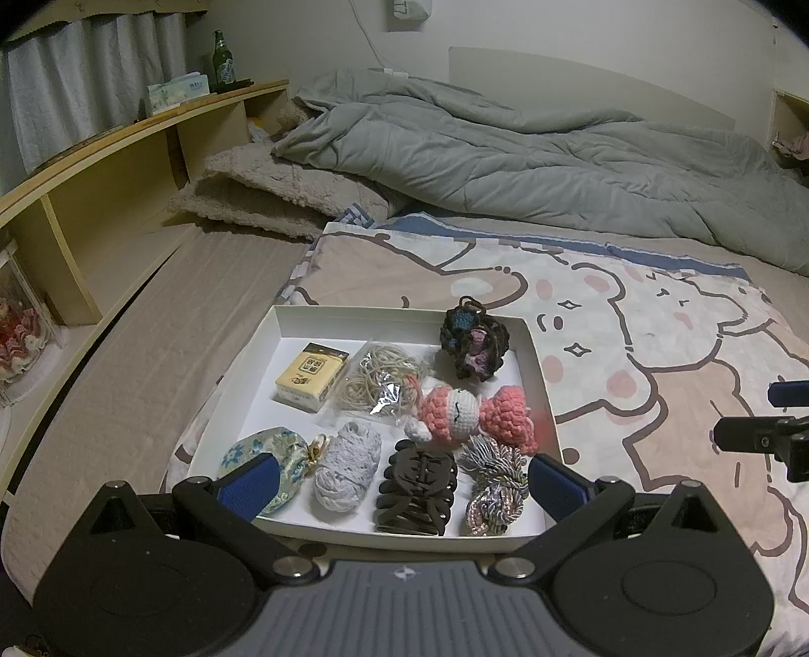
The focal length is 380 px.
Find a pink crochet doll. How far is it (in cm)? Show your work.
Pixel: (450, 414)
Opposite edges: (418, 411), (531, 420)
Apparent size = √((531 − 418)² + (420 − 411)²) = 113 px
True size ≈ 10.3 cm
Depth = focal length × true size / apparent size = 380 × 10.3 / 113 = 34.6 cm
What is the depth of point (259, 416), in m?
0.387
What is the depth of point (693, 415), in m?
0.370
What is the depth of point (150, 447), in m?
0.363
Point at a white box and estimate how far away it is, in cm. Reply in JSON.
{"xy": [248, 409], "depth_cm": 39.1}
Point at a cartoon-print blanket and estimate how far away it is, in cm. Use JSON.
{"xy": [647, 354], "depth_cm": 44.9}
